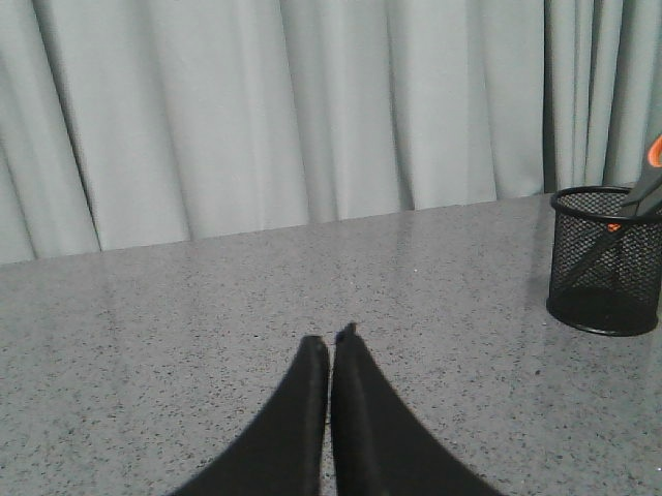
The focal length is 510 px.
more distant of the spot at pixel (166, 454) / the spot at pixel (44, 225)	the spot at pixel (44, 225)
the spot at pixel (166, 454) to the spot at pixel (120, 471) straight line	1.0 in
extra depth of the spot at pixel (120, 471) over the spot at pixel (270, 440)	8.6 in
